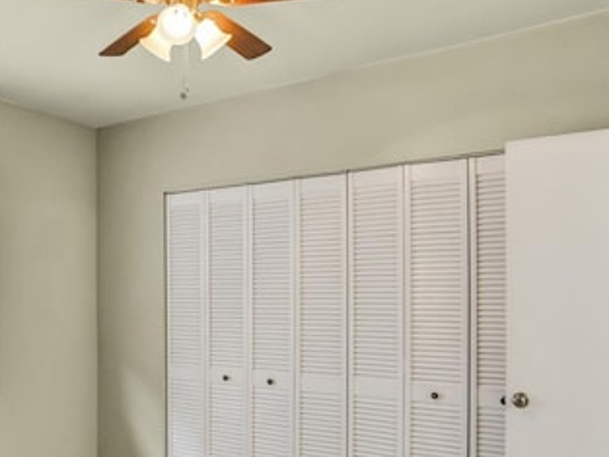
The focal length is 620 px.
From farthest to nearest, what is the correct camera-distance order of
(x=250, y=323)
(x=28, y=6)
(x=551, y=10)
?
(x=250, y=323)
(x=551, y=10)
(x=28, y=6)

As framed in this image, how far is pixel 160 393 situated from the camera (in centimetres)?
393

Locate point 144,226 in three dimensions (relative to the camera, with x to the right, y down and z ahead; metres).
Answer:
(-1.07, -0.01, 4.07)

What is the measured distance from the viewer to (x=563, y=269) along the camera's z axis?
9.32 feet

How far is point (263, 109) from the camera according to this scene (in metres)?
3.74

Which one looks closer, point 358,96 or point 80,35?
point 80,35

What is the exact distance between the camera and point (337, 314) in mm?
3436

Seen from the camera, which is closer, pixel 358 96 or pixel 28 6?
pixel 28 6

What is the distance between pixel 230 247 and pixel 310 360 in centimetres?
84

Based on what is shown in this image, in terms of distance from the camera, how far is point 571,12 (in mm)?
2993

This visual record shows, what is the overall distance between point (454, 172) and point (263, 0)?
1547 mm

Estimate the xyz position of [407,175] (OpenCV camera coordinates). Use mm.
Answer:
(496, -253, 3338)

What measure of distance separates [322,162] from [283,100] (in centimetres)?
46

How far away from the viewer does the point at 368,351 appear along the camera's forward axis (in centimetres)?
333

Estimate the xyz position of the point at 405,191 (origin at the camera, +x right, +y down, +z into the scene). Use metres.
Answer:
(0.49, -0.18, 3.33)

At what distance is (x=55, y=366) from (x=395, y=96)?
263 cm

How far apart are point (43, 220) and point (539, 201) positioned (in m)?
2.81

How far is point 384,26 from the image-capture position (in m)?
2.97

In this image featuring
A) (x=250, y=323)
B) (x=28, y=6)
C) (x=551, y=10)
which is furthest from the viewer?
(x=250, y=323)

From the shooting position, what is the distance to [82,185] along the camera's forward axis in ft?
13.6

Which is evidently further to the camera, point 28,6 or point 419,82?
point 419,82

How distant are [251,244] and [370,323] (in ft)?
2.78

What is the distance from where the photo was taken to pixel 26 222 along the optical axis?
3.69 metres
